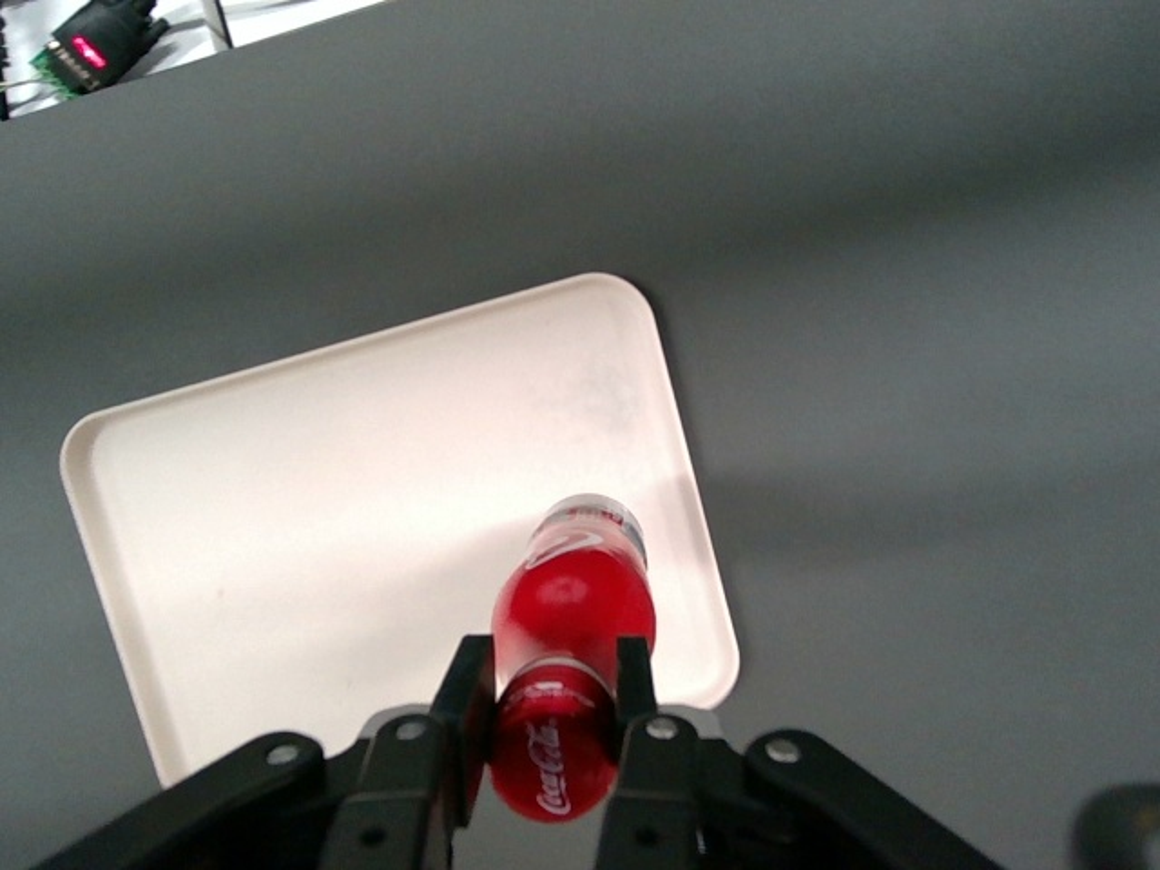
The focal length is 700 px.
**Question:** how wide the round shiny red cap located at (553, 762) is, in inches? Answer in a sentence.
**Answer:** The round shiny red cap located at (553, 762) measures 0.9 in across.

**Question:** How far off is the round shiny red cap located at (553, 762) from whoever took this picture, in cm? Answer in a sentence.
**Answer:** The z-distance from the camera to the round shiny red cap located at (553, 762) is 12.9 cm.

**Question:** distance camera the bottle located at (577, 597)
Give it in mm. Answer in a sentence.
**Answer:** In this image, the depth of the bottle located at (577, 597) is roughly 183 mm.

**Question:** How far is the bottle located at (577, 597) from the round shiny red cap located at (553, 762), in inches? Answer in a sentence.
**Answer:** Measured point to point, the bottle located at (577, 597) and the round shiny red cap located at (553, 762) are 2.3 in apart.

